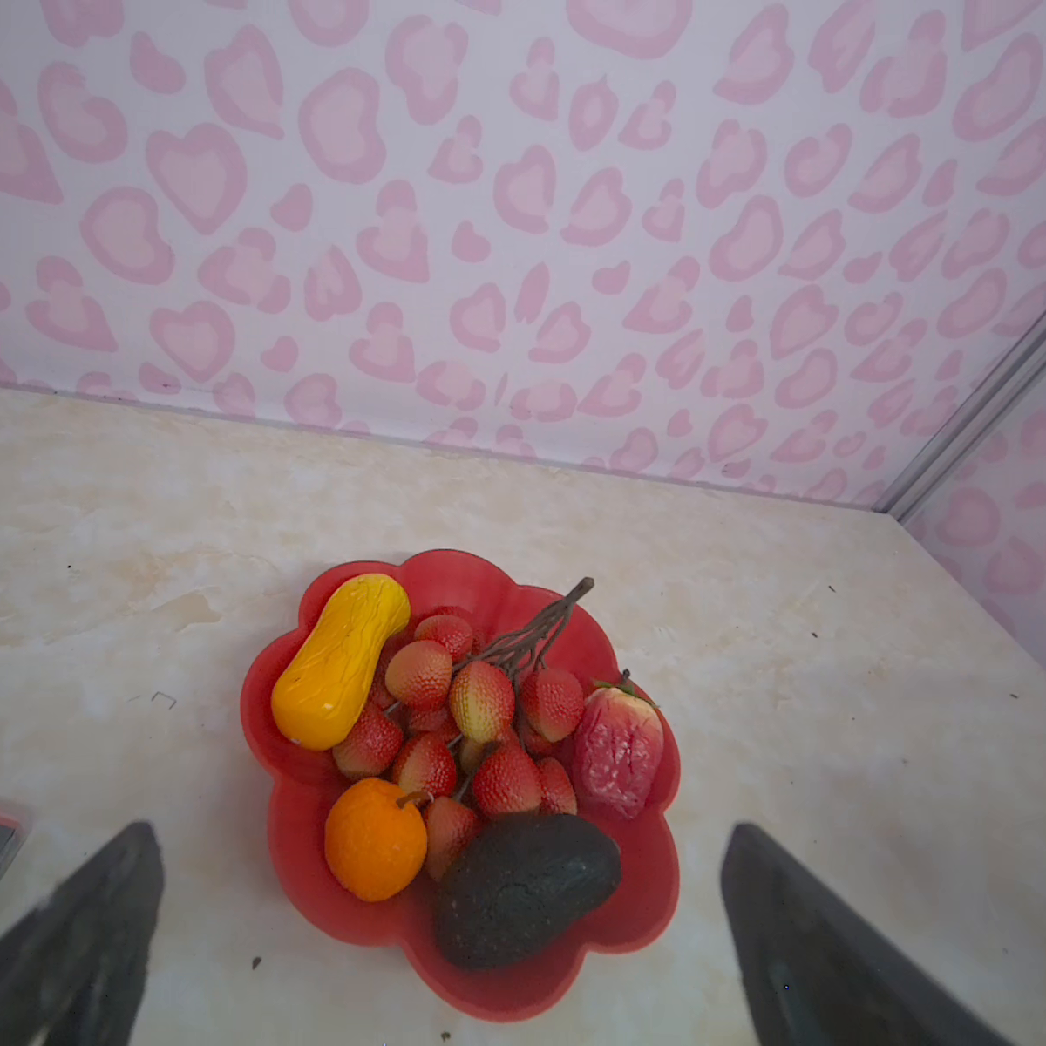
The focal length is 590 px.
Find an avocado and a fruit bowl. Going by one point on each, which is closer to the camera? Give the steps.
Avocado: at (536, 869), depth ≈ 26.6 cm
Fruit bowl: at (449, 579), depth ≈ 42.3 cm
Comparison: 26.6 < 42.3
Closer: avocado
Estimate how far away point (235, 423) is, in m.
0.56
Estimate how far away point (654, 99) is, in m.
0.48
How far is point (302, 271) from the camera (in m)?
0.52
